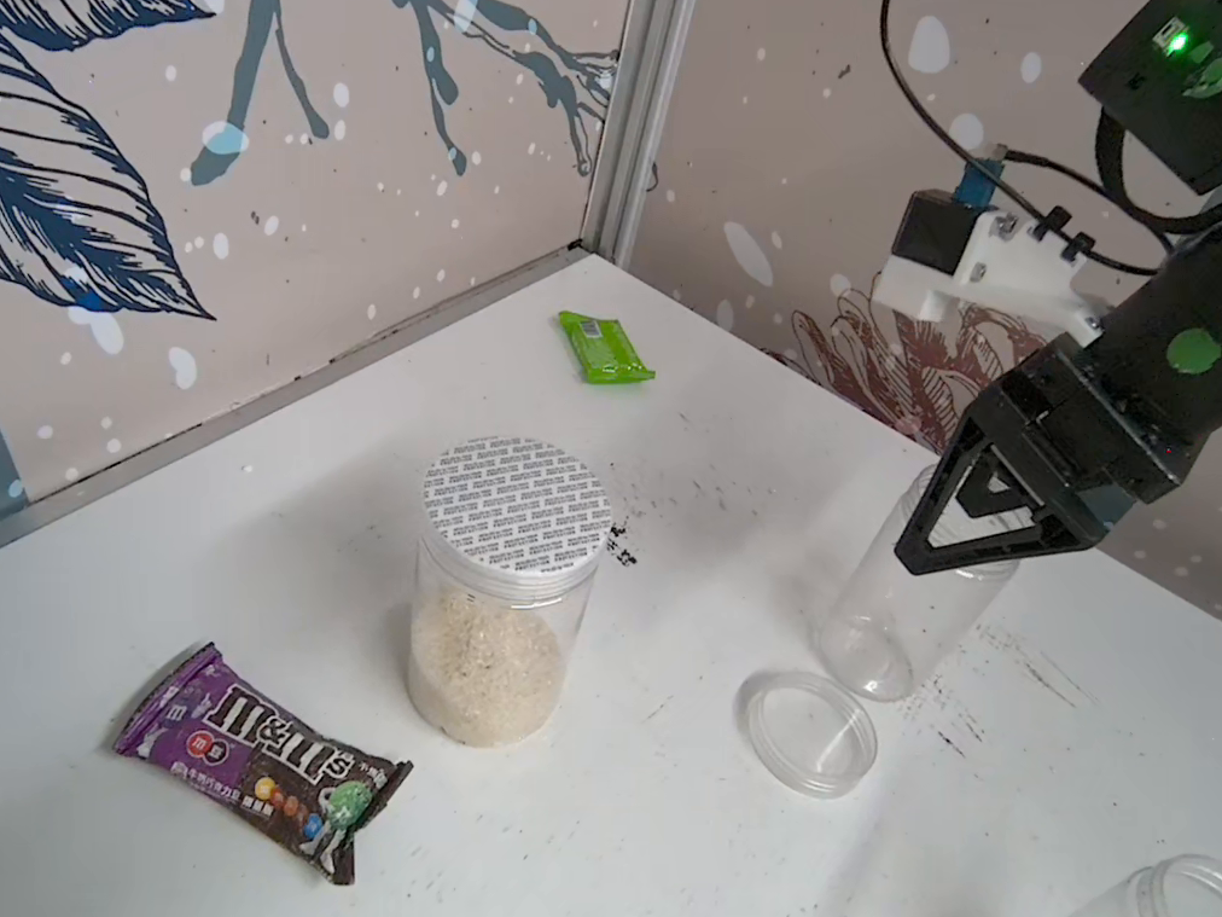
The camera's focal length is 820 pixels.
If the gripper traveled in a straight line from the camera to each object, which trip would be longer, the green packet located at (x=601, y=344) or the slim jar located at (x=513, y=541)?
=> the green packet
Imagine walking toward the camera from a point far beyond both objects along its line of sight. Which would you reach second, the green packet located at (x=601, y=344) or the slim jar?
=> the slim jar
